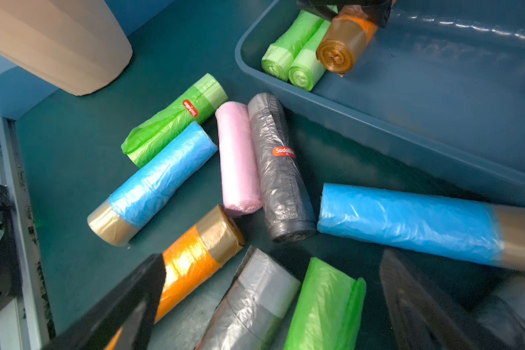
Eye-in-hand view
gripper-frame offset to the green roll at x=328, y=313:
Right 4.2 centimeters, down 8.3 centimeters, forward 3.0 centimeters
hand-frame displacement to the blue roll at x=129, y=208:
Left 15.4 centimeters, down 8.0 centimeters, forward 12.6 centimeters
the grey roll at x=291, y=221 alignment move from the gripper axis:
Right 1.9 centimeters, down 5.4 centimeters
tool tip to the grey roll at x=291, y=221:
10.1 centimeters
